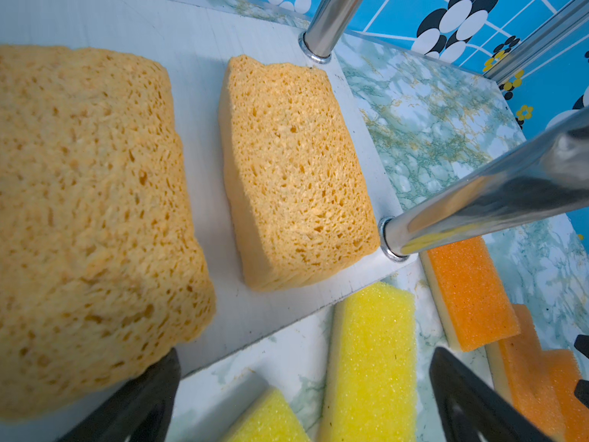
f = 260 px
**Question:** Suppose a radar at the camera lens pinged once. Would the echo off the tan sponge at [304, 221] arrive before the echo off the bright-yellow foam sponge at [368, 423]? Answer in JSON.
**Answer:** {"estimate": "yes"}

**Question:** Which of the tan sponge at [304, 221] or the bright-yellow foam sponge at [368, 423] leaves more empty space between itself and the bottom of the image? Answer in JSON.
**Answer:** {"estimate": "the tan sponge"}

